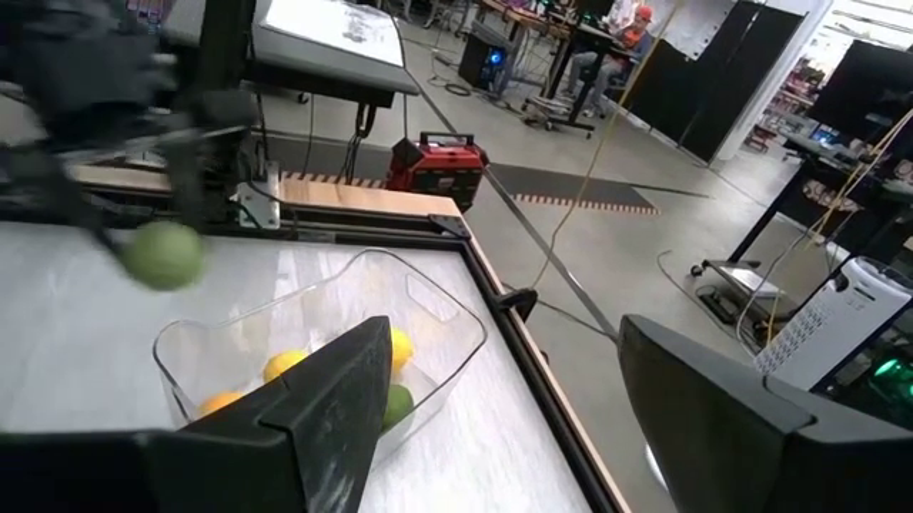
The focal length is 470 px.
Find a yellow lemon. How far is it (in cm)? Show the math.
Location: (404, 349)
Edge pixels: (401, 330), (403, 366)
Apparent size = √((403 − 401)² + (366 − 330)²) = 36 px
Actual size ≈ 3.7 cm
Distance from the camera = focal length × actual size / apparent size = 470 × 3.7 / 36 = 48.3 cm
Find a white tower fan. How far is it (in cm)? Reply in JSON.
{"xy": [860, 299], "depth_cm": 127.6}
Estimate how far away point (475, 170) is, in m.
2.741
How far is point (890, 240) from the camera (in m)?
2.330
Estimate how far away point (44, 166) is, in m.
0.276
